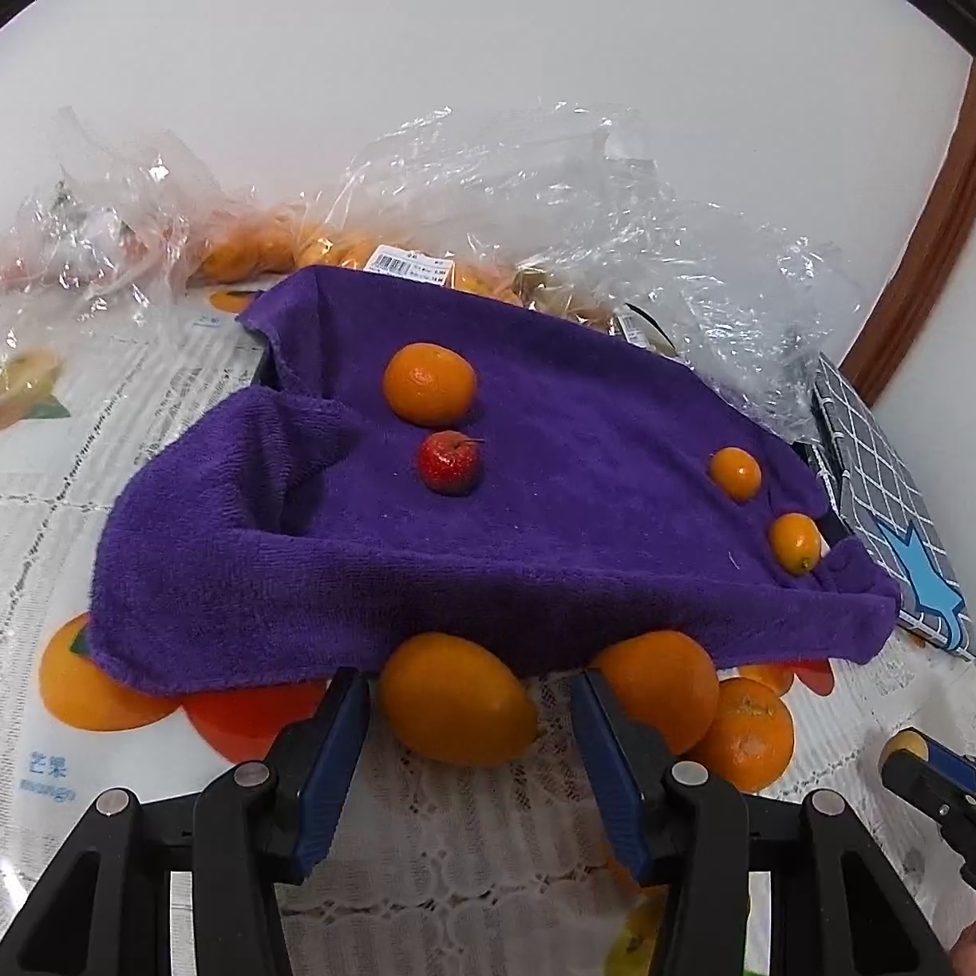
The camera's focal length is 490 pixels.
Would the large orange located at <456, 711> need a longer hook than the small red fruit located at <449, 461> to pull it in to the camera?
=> No.
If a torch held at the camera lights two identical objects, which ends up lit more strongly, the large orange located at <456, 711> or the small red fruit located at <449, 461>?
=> The large orange.
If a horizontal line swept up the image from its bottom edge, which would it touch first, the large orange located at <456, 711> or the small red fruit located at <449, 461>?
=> The large orange.
